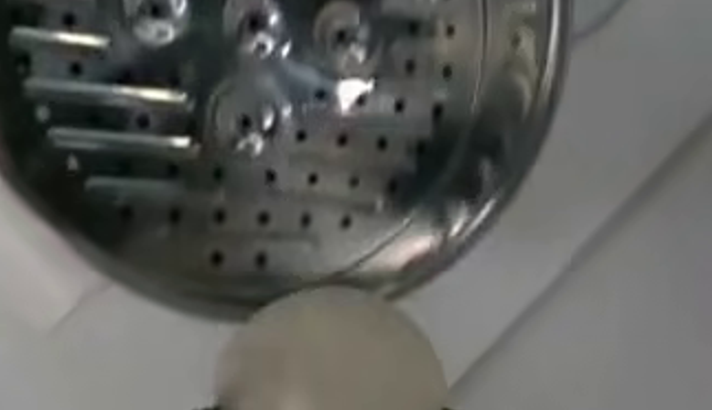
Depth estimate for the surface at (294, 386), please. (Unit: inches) 9.1 inches or so.
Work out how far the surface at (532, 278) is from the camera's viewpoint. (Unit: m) I'd estimate 0.643 metres.
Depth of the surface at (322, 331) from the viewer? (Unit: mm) It's about 240 millimetres away.
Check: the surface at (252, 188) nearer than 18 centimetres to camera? No
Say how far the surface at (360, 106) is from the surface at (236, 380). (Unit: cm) Roughly 21.7 centimetres in a straight line.
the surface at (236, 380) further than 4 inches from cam Yes
